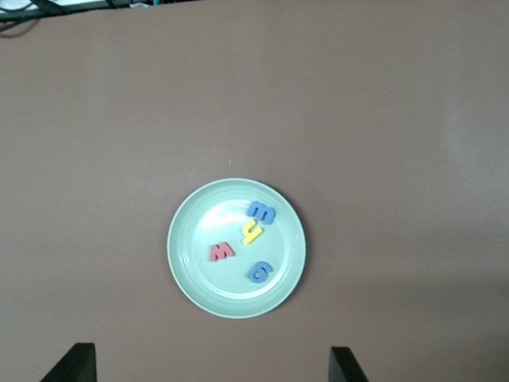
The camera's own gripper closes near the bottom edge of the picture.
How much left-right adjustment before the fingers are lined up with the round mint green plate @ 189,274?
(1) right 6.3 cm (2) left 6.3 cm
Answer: (2) left 6.3 cm
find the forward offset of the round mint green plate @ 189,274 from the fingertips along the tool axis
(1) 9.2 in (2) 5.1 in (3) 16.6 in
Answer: (3) 16.6 in
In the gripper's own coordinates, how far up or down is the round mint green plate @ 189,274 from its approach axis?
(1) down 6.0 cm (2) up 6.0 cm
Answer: (1) down 6.0 cm
